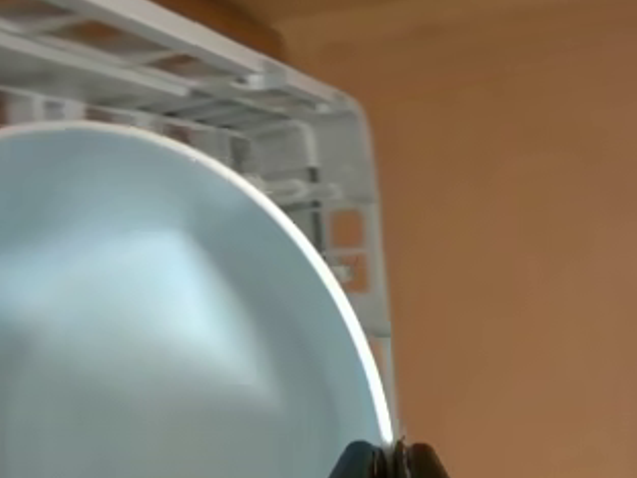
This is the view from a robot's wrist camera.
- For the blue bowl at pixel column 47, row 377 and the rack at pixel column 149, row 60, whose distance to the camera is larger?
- the rack
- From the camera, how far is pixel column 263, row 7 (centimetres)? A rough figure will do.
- around 55 centimetres
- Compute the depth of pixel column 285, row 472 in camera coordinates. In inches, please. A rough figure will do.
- around 6 inches
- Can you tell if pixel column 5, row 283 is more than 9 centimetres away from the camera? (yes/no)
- yes
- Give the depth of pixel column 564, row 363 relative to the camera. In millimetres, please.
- around 509 millimetres
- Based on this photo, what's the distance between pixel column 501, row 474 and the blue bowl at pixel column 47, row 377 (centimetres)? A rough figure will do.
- around 46 centimetres
